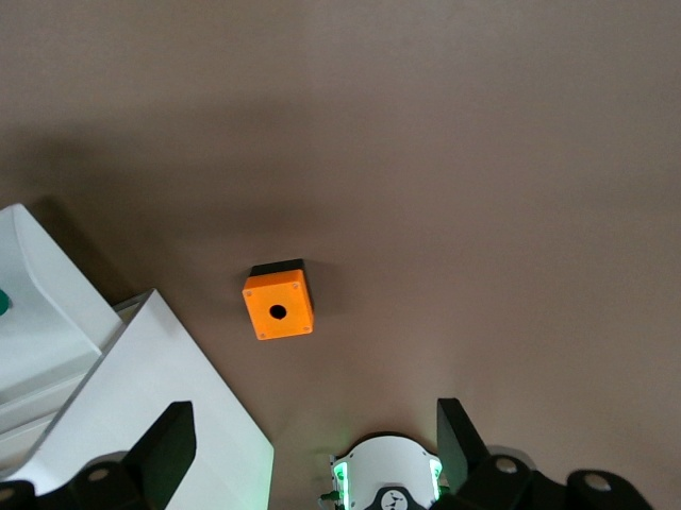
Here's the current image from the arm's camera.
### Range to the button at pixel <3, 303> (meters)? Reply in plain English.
The button at pixel <3, 303> lies at roughly 0.479 meters from the camera.

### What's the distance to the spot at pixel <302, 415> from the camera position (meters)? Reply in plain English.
From the lens, the spot at pixel <302, 415> is about 0.682 meters away.

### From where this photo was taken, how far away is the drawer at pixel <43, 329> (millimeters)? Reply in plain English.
The drawer at pixel <43, 329> lies at roughly 502 millimeters from the camera.

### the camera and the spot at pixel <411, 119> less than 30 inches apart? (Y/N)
Y.

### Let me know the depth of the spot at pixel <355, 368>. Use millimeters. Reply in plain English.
The z-distance from the camera to the spot at pixel <355, 368> is 636 millimeters.

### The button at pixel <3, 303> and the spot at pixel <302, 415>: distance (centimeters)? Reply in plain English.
Between the button at pixel <3, 303> and the spot at pixel <302, 415>, the distance is 44.2 centimeters.

